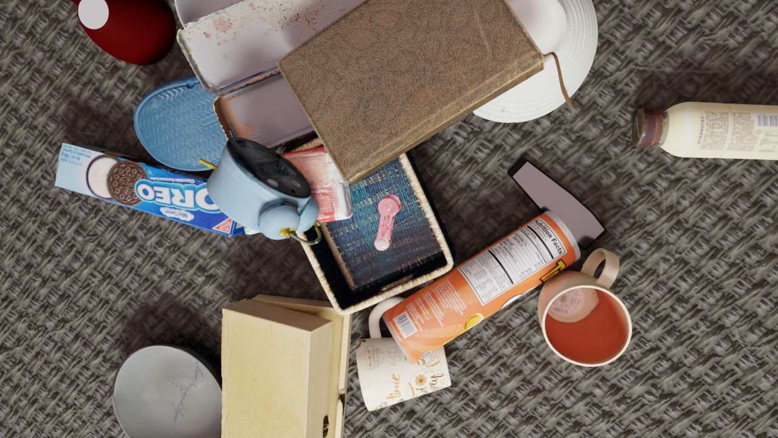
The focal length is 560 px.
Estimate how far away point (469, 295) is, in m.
0.565
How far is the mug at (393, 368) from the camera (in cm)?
64.8
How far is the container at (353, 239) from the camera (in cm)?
62.2
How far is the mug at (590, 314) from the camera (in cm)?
58.5
